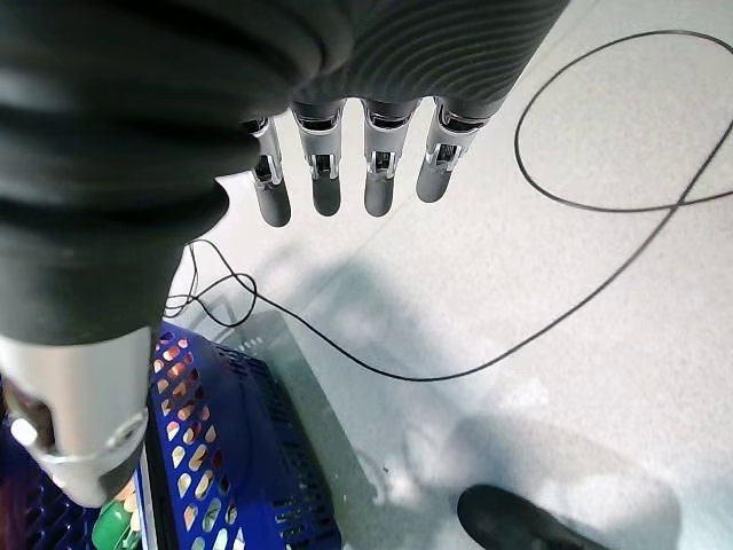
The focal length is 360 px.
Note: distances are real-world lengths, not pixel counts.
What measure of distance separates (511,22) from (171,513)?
0.34 metres

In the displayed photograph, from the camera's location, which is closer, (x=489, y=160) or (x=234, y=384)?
(x=234, y=384)

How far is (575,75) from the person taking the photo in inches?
25.55

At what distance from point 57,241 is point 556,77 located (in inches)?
33.22

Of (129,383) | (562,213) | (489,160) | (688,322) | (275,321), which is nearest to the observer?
(129,383)

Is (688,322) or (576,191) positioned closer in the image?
(688,322)

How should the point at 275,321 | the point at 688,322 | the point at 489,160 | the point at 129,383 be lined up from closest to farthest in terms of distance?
1. the point at 129,383
2. the point at 688,322
3. the point at 489,160
4. the point at 275,321

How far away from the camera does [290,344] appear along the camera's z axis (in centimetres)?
73.8

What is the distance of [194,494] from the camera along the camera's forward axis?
0.32 meters

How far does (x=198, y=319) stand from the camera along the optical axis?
3.001 ft

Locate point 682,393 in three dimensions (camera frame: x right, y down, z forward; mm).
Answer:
(402, 120, 439)

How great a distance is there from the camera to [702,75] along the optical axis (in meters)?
0.55

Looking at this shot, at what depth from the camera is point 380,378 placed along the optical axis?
619mm

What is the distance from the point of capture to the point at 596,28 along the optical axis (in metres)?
0.66

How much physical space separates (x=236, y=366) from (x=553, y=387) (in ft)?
1.50

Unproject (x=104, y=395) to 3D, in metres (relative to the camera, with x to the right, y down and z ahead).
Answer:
(-0.045, 0.019, 0.067)

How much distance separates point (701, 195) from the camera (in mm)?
498

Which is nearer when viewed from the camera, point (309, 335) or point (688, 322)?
point (688, 322)

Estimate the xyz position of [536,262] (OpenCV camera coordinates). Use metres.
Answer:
(0.290, -0.049, 0.567)

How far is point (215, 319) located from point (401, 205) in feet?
1.69

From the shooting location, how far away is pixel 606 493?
1.441 feet

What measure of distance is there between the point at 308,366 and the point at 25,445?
2.104ft

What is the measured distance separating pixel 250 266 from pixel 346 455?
19.95 inches
